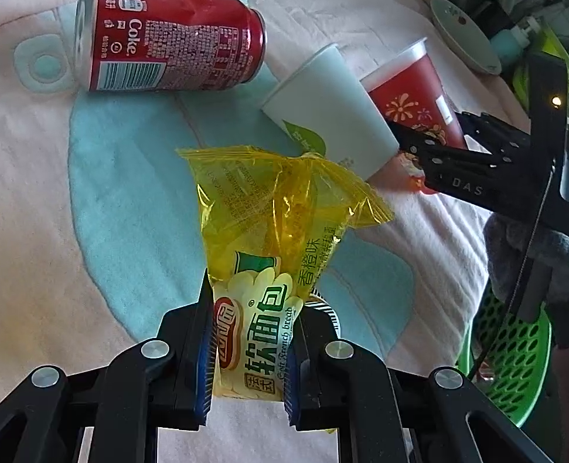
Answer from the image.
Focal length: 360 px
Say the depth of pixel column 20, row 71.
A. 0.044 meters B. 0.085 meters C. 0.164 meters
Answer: C.
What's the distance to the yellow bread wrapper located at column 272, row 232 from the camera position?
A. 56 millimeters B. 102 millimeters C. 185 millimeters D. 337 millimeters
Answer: B.
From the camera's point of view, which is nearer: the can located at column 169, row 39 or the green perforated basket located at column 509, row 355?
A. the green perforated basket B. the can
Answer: B.
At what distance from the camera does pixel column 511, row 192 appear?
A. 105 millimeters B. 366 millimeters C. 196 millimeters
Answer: C.
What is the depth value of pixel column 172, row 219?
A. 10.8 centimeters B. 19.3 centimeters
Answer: B.
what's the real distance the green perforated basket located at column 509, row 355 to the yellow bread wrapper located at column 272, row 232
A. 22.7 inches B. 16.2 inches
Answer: A.
